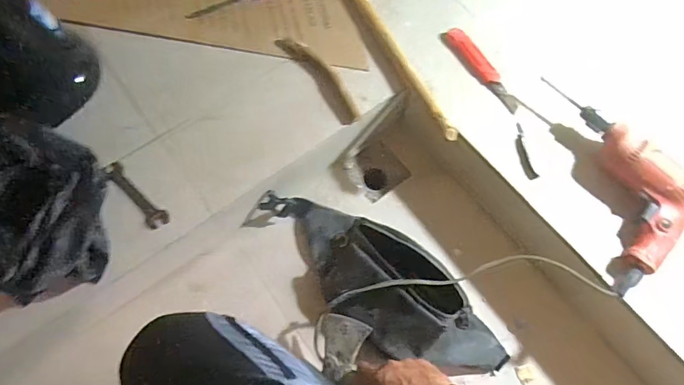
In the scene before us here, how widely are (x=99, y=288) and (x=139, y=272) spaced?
0.062m

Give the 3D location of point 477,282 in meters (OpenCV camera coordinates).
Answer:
(0.233, 0.155, 0.762)

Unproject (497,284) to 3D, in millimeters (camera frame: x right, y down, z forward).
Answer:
(263, 155, 749)

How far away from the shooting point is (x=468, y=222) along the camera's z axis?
2.559 ft

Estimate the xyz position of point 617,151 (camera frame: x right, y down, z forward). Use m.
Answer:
(0.420, -0.062, 0.676)

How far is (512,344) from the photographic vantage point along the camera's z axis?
2.388 feet

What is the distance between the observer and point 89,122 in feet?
2.350

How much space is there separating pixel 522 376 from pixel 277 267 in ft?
1.443

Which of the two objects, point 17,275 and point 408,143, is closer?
point 17,275

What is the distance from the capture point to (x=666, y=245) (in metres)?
0.635

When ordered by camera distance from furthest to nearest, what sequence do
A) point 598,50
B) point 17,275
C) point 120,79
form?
point 598,50 > point 120,79 > point 17,275

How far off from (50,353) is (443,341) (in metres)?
0.607

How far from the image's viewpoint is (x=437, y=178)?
803 mm

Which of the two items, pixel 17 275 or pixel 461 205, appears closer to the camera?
pixel 17 275

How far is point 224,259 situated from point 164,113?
0.268 m

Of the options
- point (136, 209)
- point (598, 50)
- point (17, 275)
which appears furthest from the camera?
point (598, 50)

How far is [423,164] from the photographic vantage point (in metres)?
0.813

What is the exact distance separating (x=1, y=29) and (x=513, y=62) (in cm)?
94.2

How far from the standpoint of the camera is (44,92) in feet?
2.293

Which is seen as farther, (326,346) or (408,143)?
(408,143)

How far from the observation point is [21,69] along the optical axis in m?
0.676

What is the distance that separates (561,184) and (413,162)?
0.822 ft

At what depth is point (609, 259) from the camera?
661 mm
